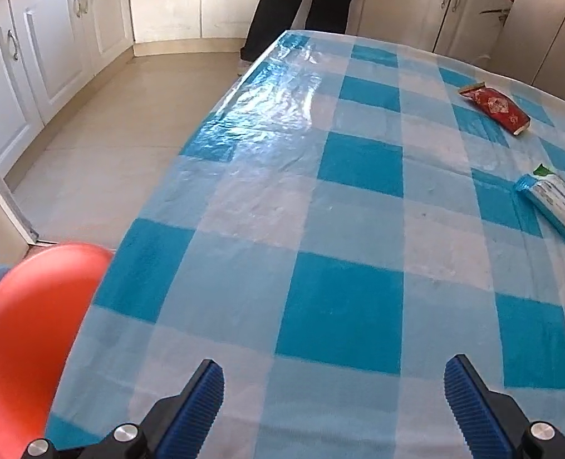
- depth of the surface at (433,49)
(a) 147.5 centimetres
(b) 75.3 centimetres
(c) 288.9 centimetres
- a
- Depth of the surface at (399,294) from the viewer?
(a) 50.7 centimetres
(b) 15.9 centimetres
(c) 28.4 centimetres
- b
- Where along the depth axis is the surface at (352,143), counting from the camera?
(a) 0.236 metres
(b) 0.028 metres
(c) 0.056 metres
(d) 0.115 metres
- a
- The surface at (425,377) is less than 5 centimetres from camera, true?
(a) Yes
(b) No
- b
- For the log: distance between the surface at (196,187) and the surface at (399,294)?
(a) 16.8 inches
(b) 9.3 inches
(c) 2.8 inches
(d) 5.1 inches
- d
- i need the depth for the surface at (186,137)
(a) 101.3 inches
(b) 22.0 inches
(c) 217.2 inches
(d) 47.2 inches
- d
